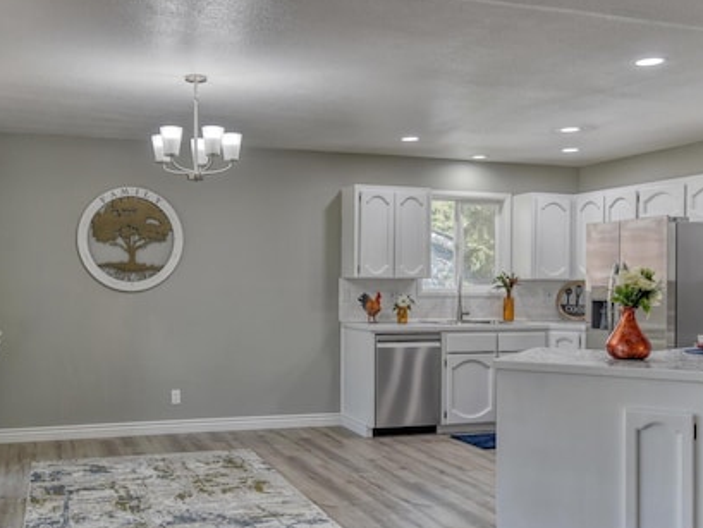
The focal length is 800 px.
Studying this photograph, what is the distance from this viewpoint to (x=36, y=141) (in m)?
6.06

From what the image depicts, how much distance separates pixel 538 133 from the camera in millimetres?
6185

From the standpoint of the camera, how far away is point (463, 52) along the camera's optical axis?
13.2 feet

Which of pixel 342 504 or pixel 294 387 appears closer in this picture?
pixel 342 504

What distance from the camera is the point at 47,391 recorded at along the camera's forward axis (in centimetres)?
602

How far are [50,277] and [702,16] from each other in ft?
15.4

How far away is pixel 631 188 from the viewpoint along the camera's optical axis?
6.82 metres

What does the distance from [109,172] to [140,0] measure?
325 cm

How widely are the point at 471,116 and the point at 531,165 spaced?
243cm

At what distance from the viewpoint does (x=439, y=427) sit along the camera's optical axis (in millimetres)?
6696

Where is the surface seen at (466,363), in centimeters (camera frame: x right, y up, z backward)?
(95, -83, -677)

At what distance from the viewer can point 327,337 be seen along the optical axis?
6987 mm

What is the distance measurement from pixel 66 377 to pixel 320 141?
276 cm

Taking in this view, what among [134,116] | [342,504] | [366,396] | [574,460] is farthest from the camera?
[366,396]

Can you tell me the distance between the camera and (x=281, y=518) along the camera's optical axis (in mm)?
4156

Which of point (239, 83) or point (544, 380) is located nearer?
point (544, 380)

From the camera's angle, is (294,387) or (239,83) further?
(294,387)

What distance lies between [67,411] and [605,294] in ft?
14.5

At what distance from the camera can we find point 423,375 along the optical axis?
6.62 metres

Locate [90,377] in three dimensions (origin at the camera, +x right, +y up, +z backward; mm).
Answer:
(-2062, -895, -6155)

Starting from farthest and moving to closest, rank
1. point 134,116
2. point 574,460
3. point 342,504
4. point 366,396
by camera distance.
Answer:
point 366,396, point 134,116, point 342,504, point 574,460

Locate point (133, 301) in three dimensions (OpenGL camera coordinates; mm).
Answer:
(-1753, -303, -6305)

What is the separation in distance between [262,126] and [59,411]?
107 inches
